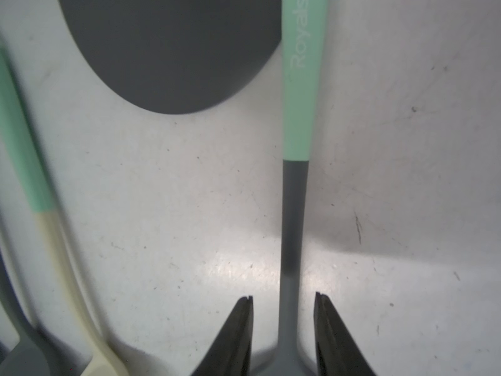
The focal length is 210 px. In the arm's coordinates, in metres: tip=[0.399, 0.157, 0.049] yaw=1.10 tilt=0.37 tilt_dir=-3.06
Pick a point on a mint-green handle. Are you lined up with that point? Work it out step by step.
Mint-green handle: at (303, 13)
Where the gripper would land: (292, 275)
Offset right in the picture ≈ 0.006 m
Offset up in the picture ≈ 0.115 m
Picture right, in the arm's axes = (cos(yaw), sin(yaw)) = (cos(1.10), sin(1.10)) = (0.454, 0.891)
Picture up, in the arm's axes = (-sin(yaw), cos(yaw)) = (-0.891, 0.454)
Move = offset right × picture right + offset up × picture up = 0.006 × (0.454, 0.891) + 0.115 × (-0.891, 0.454) = (-0.100, 0.058) m
Target = tip + move = (0.399, 0.157) + (-0.100, 0.058) = (0.299, 0.215) m
Length of the move = √((-0.100)² + 0.058²) = 0.116 m
Lined up (within 0.02 m)? 0.116 ≥ 0.02, so no
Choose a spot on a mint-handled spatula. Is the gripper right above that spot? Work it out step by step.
Mint-handled spatula: at (32, 174)
Where the gripper would land: (292, 275)
Offset right in the picture ≈ -0.181 m
Offset up in the picture ≈ 0.051 m
Picture right, in the arm's axes = (cos(yaw), sin(yaw)) = (cos(1.10), sin(1.10)) = (0.454, 0.891)
Picture up, in the arm's axes = (-sin(yaw), cos(yaw)) = (-0.891, 0.454)
Move = offset right × picture right + offset up × picture up = -0.181 × (0.454, 0.891) + 0.051 × (-0.891, 0.454) = (-0.128, -0.138) m
Target = tip + move = (0.399, 0.157) + (-0.128, -0.138) = (0.271, 0.019) m
Length of the move = √((-0.128)² + (-0.138)²) = 0.188 m
Lined up (within 0.02 m)? 0.188 ≥ 0.02, so no
